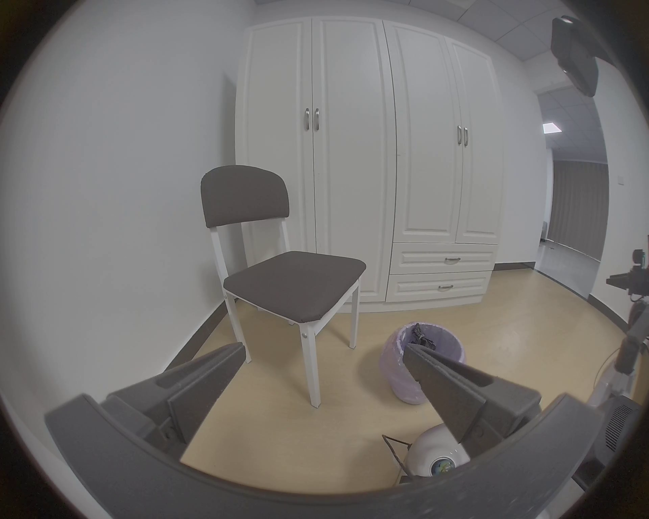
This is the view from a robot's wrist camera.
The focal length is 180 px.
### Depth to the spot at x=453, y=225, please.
83.4 centimetres.

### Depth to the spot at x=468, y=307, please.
98.4 centimetres.

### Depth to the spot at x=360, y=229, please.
86.4 centimetres.

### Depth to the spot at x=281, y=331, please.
89.3 centimetres.

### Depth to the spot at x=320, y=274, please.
53.5 centimetres.

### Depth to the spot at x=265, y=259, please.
93.3 centimetres.

